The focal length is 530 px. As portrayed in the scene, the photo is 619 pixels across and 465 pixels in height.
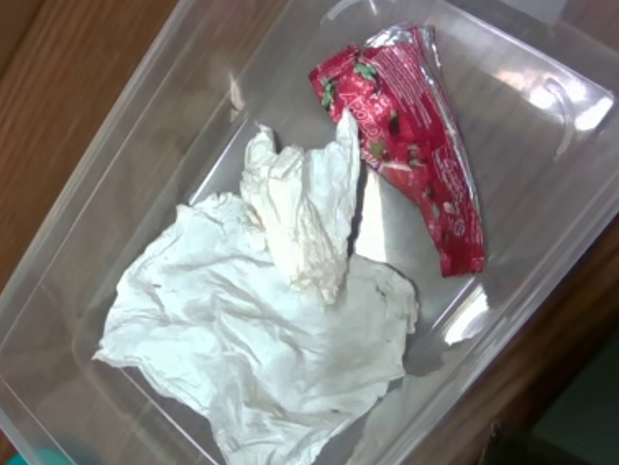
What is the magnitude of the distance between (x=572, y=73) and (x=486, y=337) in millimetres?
148

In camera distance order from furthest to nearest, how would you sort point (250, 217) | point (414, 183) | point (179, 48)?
point (250, 217) → point (414, 183) → point (179, 48)

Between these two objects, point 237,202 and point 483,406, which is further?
point 237,202

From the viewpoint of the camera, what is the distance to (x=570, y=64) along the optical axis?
282 millimetres

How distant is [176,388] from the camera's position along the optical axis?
321 mm

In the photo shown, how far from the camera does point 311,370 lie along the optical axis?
0.966 ft

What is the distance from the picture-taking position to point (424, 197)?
281 mm

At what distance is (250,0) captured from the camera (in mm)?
277

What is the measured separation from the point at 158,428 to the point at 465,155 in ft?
0.802

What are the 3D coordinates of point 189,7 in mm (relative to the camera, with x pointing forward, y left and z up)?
(234, 54, 100)

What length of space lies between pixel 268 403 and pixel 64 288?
13.6cm

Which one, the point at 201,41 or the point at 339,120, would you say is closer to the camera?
the point at 201,41

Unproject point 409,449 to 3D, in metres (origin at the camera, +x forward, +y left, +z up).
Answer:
(0.211, -0.038, -0.084)

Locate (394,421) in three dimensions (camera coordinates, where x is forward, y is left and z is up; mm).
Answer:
(294, -45, -102)

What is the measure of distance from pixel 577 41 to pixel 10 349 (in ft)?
1.045

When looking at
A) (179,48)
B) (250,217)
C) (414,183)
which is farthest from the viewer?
(250,217)

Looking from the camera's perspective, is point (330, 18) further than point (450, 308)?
Yes

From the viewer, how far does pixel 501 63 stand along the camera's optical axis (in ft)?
0.985

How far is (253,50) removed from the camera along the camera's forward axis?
0.325 meters

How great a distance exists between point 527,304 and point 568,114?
0.134 metres

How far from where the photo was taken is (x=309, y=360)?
296mm

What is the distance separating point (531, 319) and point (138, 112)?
22.2 cm

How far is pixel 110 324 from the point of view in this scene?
0.324 m
